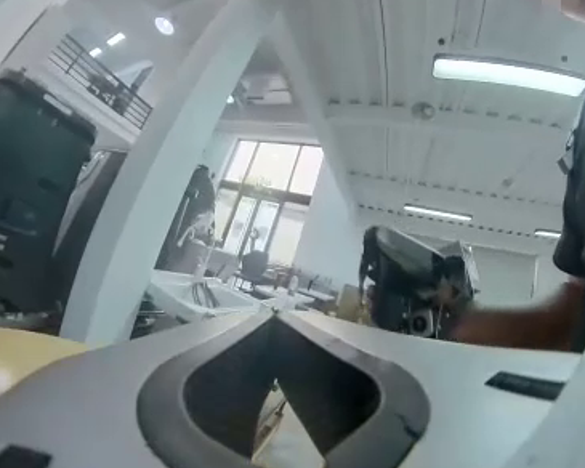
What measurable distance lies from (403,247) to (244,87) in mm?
6559

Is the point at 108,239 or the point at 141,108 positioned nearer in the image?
the point at 108,239

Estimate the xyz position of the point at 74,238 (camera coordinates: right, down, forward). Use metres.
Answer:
(-1.139, 0.075, 1.020)

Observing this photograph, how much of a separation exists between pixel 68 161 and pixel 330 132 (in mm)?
2507

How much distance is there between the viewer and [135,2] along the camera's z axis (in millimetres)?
3042

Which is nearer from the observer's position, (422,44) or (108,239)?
(108,239)

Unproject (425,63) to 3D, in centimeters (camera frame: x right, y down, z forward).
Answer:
(110.6, -131.5, 150.6)

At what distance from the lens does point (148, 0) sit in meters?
3.027

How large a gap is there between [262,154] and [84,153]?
5.750 m

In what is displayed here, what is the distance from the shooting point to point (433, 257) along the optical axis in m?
0.244

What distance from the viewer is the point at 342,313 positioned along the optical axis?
17.040ft

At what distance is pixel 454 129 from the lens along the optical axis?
1.916 meters

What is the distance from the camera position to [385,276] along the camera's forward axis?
24.3 centimetres

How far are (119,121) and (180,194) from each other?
19.210 feet

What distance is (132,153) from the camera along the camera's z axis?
2.755ft

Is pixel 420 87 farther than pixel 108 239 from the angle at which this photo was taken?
Yes

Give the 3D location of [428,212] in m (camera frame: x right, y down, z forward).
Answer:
(2.280, -0.294, 3.795)

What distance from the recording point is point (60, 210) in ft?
2.513

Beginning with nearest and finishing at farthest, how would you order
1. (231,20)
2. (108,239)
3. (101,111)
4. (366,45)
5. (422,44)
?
1. (108,239)
2. (231,20)
3. (422,44)
4. (366,45)
5. (101,111)

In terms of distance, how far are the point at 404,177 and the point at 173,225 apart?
3435 mm

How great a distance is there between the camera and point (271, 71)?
466.2cm

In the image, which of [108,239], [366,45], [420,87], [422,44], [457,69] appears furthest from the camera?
[420,87]

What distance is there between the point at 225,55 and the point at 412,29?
1397mm
